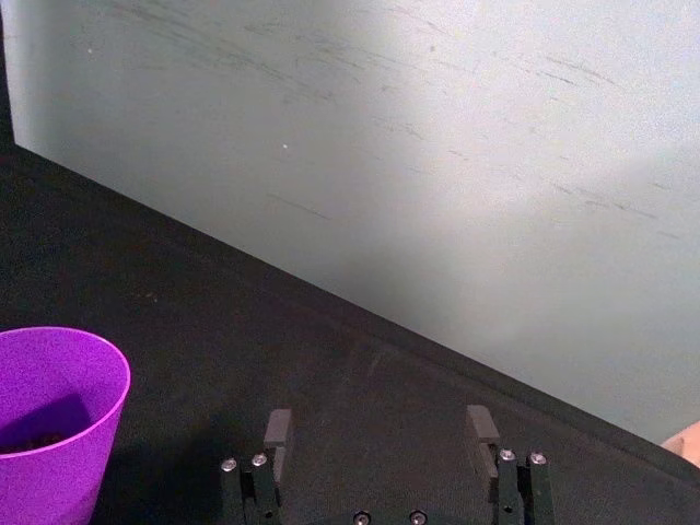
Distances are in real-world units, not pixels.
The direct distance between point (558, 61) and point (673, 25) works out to 0.123 m.
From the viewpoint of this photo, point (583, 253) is 0.632 m away.
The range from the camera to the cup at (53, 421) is 0.208 m.
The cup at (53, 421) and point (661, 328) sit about 0.745 m from each other.
